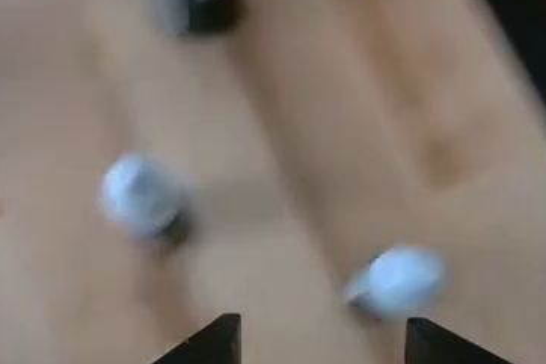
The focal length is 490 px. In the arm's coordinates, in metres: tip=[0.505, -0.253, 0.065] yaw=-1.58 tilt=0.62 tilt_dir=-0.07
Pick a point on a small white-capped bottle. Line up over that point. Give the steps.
Small white-capped bottle: at (397, 287)
Spot straight below the gripper: (314, 356)
Gap right in the picture ≈ 0.016 m
Gap up in the picture ≈ 0.013 m
Picture right, in the arm's axes = (cos(yaw), sin(yaw)) = (cos(-1.58), sin(-1.58)) = (-0.009, -1.000)
Picture up, in the arm's axes = (-sin(yaw), cos(yaw)) = (1.000, -0.009)
Move = gap right × picture right + gap up × picture up = 0.016 × (-0.009, -1.000) + 0.013 × (1.000, -0.009) = (0.013, -0.016) m
New position = tip + move = (0.505, -0.253) + (0.013, -0.016) = (0.518, -0.269) m
Length of the move = √(0.013² + (-0.016)²) = 0.021 m
Lined up before the move (within 0.02 m)? 0.021 ≥ 0.02, so no
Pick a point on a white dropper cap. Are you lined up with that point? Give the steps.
White dropper cap: at (142, 197)
Spot straight below the gripper: (314, 356)
Gap right in the picture ≈ -0.045 m
Gap up in the picture ≈ 0.034 m
Picture right, in the arm's axes = (cos(yaw), sin(yaw)) = (cos(-1.58), sin(-1.58)) = (-0.009, -1.000)
Picture up, in the arm's axes = (-sin(yaw), cos(yaw)) = (1.000, -0.009)
Move = gap right × picture right + gap up × picture up = -0.045 × (-0.009, -1.000) + 0.034 × (1.000, -0.009) = (0.034, 0.045) m
New position = tip + move = (0.505, -0.253) + (0.034, 0.045) = (0.539, -0.208) m
Length of the move = √(0.034² + 0.045²) = 0.056 m
Lined up (within 0.02 m)? 0.056 ≥ 0.02, so no
